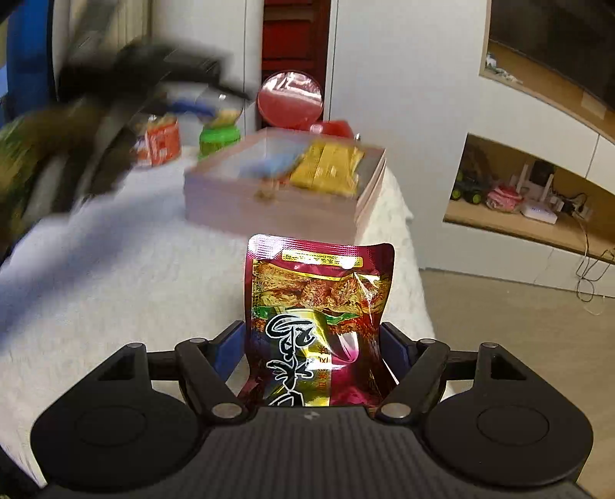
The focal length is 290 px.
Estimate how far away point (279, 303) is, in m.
0.133
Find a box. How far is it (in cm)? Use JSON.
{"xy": [223, 201], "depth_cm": 28.9}
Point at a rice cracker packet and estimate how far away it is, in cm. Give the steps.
Pixel: (314, 298)
Edges: (246, 320), (378, 327)
Size in pixels = sqrt((378 - 246)^2 + (327 - 320)^2) = 132 px
Real size ≈ 6.2 cm
Depth = focal length * real size / size in pixels = 290 * 6.2 / 132 = 13.6 cm
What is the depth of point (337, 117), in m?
0.795
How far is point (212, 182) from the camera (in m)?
0.280
